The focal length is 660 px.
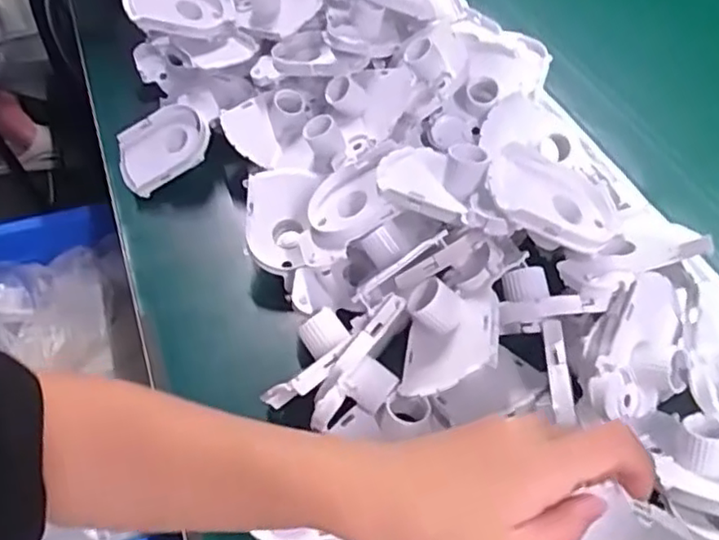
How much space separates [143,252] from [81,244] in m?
0.276

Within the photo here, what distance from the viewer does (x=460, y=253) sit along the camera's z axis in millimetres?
423

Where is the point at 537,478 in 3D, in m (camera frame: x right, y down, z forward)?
(0.071, 0.083, 0.260)

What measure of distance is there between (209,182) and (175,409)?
277mm

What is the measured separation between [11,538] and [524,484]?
0.238 metres

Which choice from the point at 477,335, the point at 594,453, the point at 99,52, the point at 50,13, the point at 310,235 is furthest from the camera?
the point at 50,13

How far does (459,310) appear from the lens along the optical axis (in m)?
0.396

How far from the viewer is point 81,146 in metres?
1.339

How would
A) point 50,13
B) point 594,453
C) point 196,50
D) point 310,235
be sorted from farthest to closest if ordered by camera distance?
point 50,13 → point 196,50 → point 310,235 → point 594,453

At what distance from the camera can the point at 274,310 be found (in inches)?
19.48

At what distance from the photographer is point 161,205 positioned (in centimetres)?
55.0

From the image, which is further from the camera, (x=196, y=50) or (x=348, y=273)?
(x=196, y=50)

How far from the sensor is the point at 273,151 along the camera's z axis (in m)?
0.565

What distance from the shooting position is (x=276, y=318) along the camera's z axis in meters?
0.486

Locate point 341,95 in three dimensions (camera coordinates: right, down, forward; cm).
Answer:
(-1.4, -14.1, 53.2)

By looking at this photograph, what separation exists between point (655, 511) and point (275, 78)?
43.2cm

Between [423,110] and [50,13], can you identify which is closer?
[423,110]

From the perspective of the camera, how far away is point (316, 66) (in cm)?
55.0

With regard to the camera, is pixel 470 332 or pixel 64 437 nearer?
pixel 64 437

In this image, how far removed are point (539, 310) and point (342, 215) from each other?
0.150 metres

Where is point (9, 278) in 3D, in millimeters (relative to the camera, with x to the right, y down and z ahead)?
(-387, 9, 724)

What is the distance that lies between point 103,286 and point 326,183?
362 millimetres

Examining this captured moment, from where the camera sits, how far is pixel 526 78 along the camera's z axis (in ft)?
1.817
